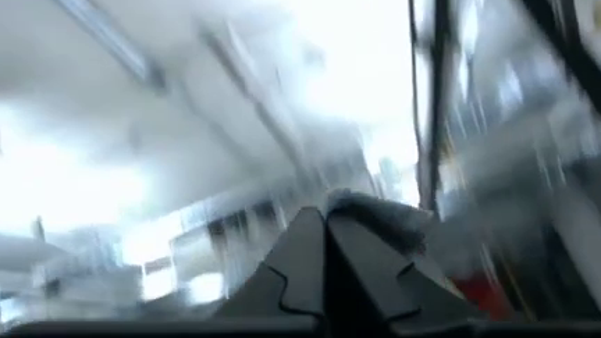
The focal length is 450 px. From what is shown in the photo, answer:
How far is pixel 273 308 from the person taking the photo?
2.42 inches

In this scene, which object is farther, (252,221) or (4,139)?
(252,221)

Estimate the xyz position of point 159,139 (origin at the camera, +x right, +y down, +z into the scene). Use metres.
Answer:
(-1.075, -0.223, 3.395)

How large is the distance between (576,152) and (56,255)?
5313mm

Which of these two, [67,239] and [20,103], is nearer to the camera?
[20,103]

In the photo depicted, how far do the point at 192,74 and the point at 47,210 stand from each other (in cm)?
203.6

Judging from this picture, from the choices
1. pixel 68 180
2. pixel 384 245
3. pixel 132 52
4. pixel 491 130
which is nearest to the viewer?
pixel 384 245

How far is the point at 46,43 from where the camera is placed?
2.343m

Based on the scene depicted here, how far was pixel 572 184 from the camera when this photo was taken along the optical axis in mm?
4564

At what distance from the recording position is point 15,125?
9.298 feet

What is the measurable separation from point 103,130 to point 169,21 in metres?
1.106

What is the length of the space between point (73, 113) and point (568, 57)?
293.2cm

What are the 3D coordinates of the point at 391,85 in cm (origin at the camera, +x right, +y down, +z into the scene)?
(69.1, -63.7, 342.4)

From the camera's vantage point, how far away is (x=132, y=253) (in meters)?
4.755

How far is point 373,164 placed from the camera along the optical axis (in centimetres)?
435.7

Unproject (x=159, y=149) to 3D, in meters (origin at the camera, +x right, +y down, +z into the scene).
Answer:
(-1.110, -0.154, 3.509)

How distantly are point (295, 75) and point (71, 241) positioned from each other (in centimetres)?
289.5

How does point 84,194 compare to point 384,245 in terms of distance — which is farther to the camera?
point 84,194

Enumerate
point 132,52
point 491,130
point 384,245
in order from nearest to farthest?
point 384,245 < point 132,52 < point 491,130

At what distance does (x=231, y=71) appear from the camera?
289.1 centimetres

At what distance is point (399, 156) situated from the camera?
4.383 metres

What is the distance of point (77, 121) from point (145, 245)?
6.595ft

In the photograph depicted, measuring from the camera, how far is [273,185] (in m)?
4.351
